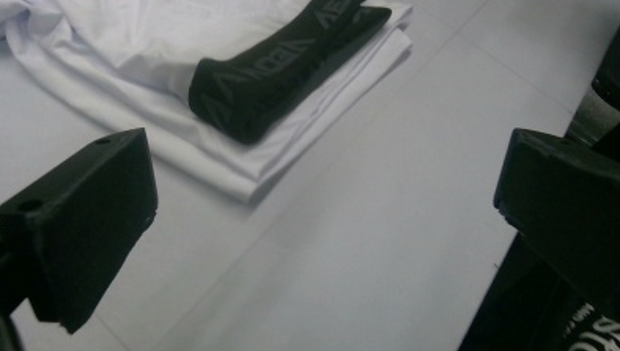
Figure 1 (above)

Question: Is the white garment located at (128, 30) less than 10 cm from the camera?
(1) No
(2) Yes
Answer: (1)

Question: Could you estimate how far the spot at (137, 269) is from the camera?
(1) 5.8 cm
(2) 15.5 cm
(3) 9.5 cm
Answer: (2)

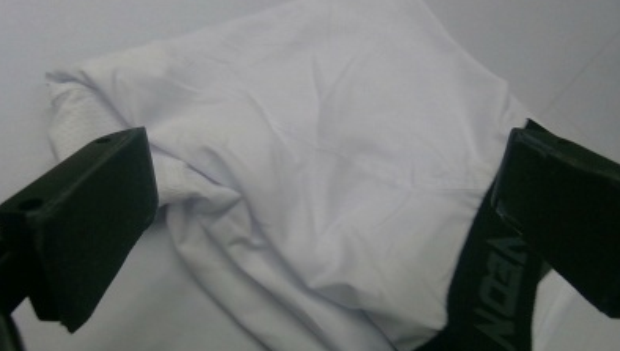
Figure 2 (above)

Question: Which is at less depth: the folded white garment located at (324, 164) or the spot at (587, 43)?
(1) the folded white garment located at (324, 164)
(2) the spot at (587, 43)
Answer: (1)

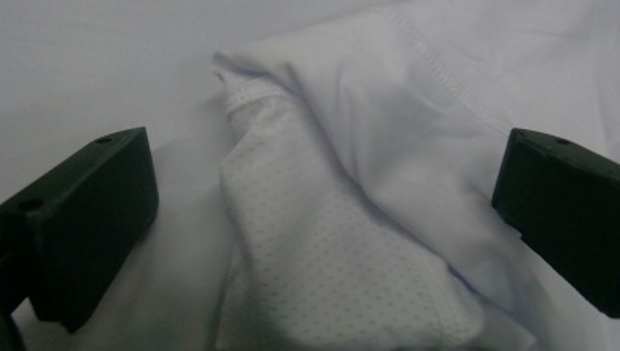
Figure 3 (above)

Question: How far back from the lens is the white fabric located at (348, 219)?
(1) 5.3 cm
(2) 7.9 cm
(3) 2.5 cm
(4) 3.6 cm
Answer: (2)

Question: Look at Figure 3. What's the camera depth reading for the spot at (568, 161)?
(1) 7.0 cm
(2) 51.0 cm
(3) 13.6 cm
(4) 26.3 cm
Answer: (1)

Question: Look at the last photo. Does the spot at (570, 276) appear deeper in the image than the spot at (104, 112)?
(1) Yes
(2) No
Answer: (2)

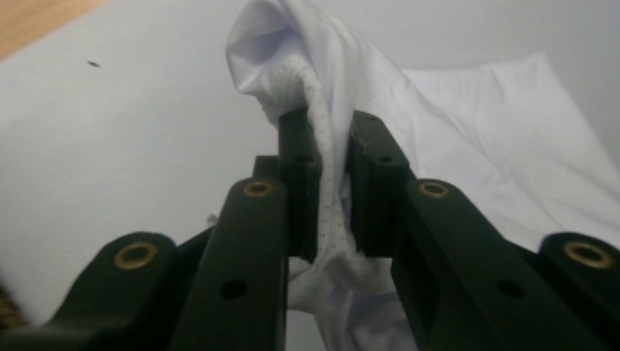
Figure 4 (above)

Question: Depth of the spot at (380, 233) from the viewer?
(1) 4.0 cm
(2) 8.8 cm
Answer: (2)

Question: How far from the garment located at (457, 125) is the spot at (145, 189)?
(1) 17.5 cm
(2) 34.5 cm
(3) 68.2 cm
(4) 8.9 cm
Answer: (1)

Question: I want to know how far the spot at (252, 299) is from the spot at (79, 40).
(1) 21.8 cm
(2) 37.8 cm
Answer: (1)

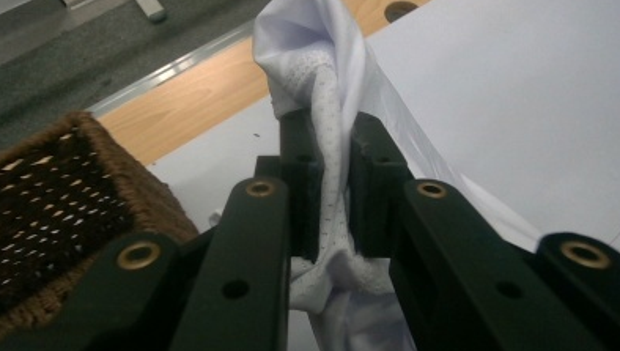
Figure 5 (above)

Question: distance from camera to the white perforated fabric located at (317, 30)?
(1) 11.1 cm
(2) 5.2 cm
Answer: (1)

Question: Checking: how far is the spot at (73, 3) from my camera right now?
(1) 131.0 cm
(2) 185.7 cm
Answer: (1)

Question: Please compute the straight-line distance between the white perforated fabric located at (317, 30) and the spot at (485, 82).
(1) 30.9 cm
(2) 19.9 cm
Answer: (1)

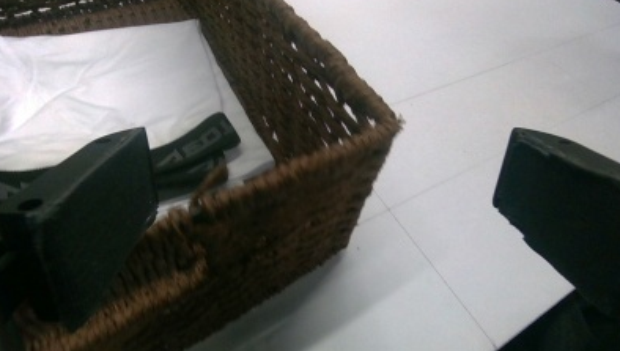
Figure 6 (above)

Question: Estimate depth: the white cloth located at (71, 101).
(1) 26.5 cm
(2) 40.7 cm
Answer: (1)

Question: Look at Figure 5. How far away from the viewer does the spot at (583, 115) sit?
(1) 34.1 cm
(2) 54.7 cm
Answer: (1)

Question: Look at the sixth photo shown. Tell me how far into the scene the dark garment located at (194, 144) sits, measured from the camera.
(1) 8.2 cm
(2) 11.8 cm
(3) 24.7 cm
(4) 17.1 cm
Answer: (3)

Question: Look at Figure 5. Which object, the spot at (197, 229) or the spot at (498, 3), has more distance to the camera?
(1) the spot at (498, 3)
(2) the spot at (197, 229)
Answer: (1)

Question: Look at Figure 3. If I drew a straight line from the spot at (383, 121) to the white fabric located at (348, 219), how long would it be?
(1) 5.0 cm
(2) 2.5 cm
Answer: (2)

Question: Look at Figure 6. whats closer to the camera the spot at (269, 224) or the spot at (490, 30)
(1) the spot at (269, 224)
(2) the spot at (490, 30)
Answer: (1)

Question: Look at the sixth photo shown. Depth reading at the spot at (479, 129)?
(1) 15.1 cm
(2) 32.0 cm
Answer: (2)

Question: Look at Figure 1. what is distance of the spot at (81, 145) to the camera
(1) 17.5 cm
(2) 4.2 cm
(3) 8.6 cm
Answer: (1)

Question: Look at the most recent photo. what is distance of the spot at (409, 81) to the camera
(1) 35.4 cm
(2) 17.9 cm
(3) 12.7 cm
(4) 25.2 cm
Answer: (1)

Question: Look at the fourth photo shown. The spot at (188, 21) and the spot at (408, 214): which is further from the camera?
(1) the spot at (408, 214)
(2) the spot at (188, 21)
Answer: (2)

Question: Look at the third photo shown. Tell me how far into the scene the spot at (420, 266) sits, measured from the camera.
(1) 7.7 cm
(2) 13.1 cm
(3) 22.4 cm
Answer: (1)

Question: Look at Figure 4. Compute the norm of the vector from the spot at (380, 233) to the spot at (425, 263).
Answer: 2.0 cm

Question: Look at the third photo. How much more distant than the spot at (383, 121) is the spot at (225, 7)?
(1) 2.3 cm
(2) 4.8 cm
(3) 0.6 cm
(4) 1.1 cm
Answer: (1)

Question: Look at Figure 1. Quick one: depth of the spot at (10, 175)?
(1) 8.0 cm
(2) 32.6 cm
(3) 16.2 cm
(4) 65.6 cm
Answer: (3)

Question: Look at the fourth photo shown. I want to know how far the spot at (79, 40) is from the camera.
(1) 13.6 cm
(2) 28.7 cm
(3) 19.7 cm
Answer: (3)

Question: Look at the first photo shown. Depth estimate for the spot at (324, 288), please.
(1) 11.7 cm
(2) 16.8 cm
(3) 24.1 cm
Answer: (2)

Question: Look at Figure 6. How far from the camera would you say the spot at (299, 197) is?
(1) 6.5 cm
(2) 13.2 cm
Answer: (2)

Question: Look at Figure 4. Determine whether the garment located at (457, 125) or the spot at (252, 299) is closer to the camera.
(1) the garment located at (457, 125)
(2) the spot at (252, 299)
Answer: (2)

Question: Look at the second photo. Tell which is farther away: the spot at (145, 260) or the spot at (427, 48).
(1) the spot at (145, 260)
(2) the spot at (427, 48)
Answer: (2)

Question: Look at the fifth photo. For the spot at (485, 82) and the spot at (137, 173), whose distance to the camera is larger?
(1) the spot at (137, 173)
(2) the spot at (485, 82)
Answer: (2)

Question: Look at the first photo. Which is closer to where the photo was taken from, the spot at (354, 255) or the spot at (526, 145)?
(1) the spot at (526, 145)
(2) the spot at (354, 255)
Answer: (1)

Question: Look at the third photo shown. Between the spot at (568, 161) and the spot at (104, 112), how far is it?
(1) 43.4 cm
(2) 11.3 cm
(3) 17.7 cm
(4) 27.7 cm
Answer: (2)

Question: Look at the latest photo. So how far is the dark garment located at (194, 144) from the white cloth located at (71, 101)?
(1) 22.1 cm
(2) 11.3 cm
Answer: (2)

